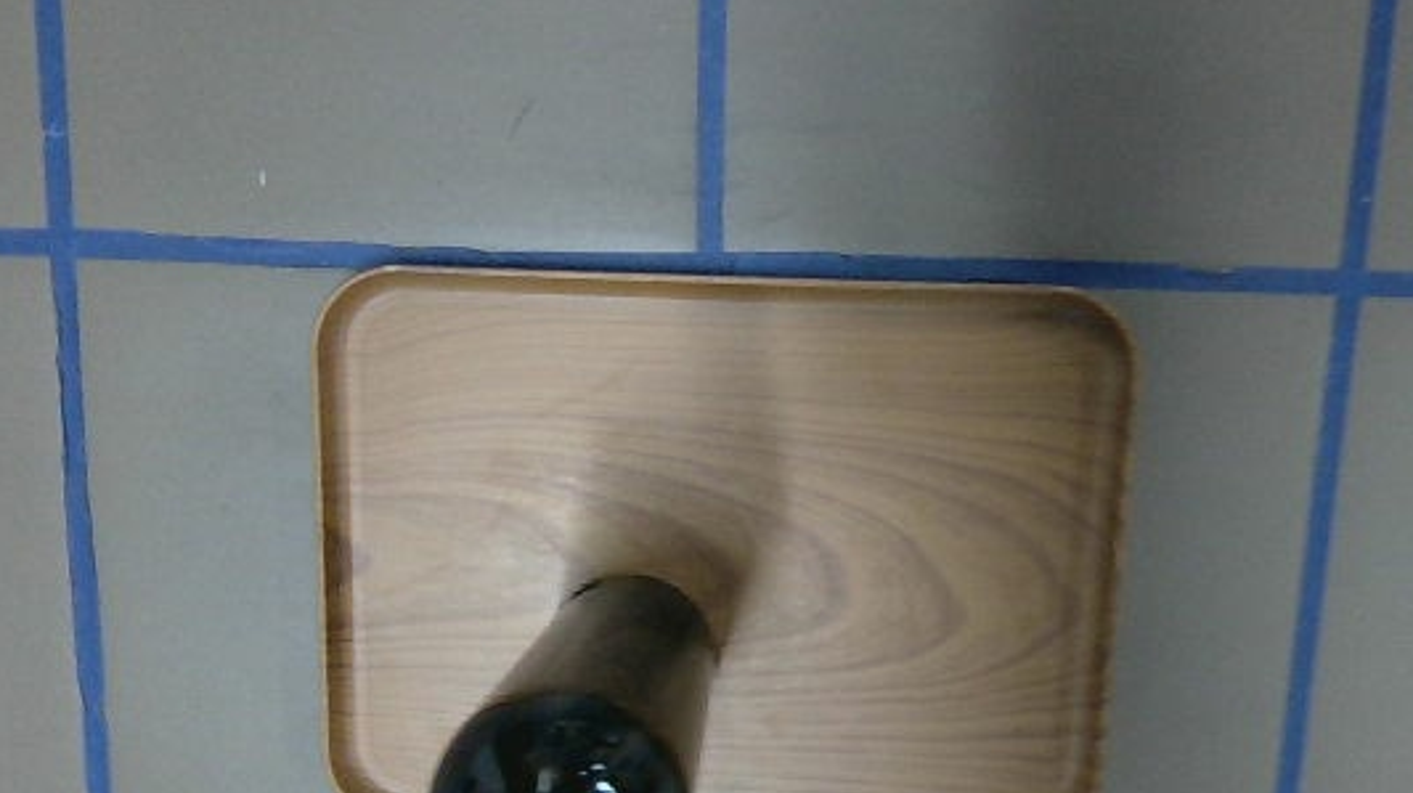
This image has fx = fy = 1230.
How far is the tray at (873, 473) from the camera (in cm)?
48.6
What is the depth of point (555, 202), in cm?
46.1
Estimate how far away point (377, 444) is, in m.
0.476
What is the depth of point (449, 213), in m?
0.462
